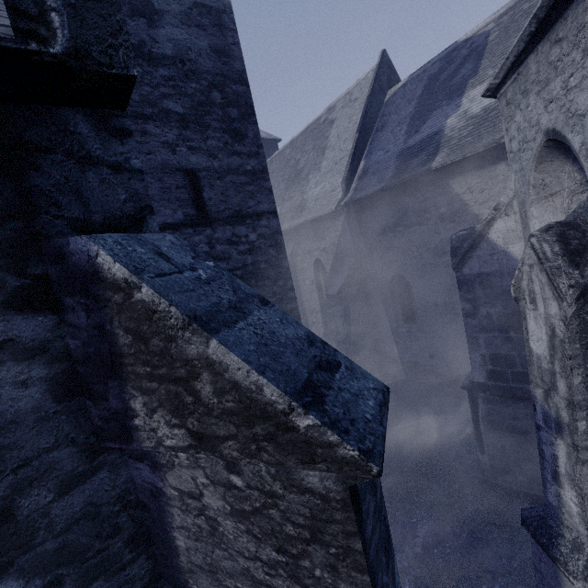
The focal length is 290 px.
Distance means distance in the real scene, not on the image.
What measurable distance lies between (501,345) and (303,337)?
5343 mm

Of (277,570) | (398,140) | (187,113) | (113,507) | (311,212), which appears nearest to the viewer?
(277,570)

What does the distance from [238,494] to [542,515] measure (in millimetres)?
3510

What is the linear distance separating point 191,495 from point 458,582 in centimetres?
542

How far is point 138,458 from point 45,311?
1075 millimetres

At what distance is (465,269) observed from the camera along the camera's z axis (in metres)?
5.52

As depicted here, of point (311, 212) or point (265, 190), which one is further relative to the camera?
point (311, 212)

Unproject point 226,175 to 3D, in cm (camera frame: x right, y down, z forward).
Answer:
(-111, -194, 484)

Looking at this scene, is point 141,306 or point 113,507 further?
point 113,507

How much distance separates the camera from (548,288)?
2467 mm

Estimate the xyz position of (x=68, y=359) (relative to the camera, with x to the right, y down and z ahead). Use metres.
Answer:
(-1.38, 0.40, 1.79)

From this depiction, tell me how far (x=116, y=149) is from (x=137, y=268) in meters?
1.01

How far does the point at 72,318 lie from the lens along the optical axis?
1.72m

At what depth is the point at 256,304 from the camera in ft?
6.02

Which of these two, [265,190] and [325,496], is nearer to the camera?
[325,496]

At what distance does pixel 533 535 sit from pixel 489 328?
3317mm

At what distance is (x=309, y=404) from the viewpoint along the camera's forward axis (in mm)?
1287

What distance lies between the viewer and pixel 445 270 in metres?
9.26

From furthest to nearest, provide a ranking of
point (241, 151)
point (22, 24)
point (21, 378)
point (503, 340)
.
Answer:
point (503, 340) → point (241, 151) → point (21, 378) → point (22, 24)

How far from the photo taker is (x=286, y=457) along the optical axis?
1336mm

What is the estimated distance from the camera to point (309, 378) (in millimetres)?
1449

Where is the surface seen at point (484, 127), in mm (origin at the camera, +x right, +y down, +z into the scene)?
(4942, -4323, 7621)

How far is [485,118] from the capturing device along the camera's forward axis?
7730 millimetres
